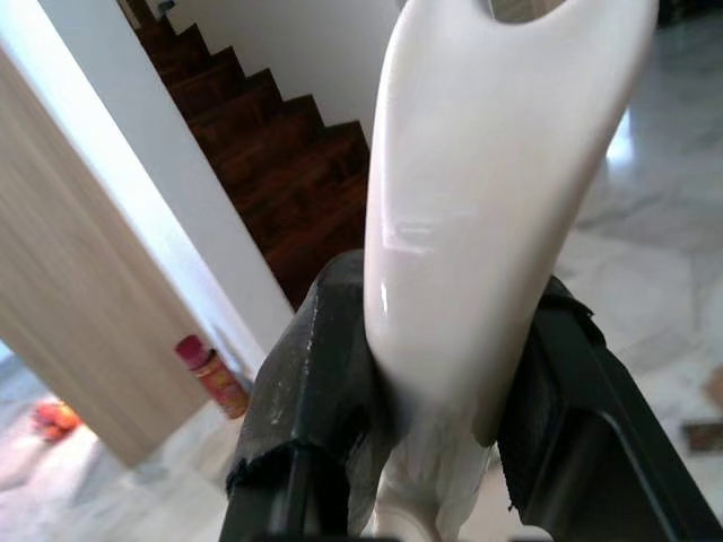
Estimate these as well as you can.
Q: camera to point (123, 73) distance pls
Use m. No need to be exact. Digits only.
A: 1.00
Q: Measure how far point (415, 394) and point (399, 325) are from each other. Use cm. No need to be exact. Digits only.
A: 1
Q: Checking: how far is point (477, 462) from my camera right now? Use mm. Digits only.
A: 77
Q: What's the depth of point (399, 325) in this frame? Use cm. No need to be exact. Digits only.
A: 6
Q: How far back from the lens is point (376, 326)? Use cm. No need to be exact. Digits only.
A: 6
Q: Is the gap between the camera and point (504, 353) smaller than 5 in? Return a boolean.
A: True
